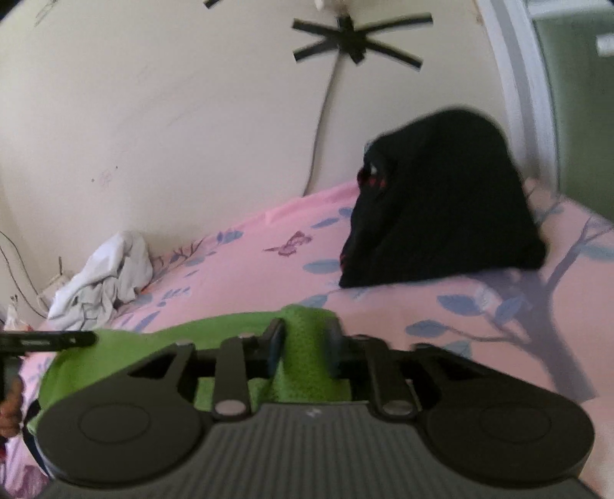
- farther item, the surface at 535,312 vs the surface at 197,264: The surface at 197,264
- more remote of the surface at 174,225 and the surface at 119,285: The surface at 174,225
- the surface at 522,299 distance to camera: 16.1 cm
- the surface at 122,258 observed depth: 41.7 cm
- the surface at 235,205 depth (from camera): 48.2 cm
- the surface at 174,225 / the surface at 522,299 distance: 54.4 cm
